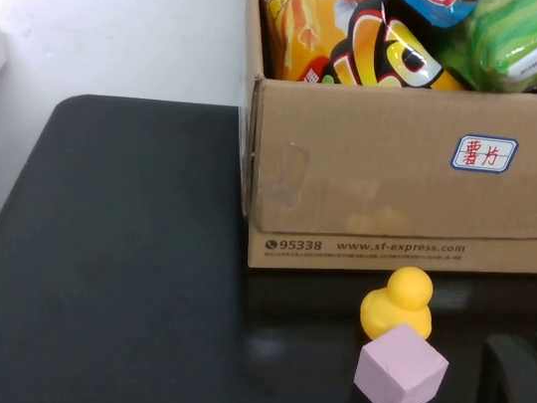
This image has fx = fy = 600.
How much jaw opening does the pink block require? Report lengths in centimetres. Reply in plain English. Roughly 4.9 cm.
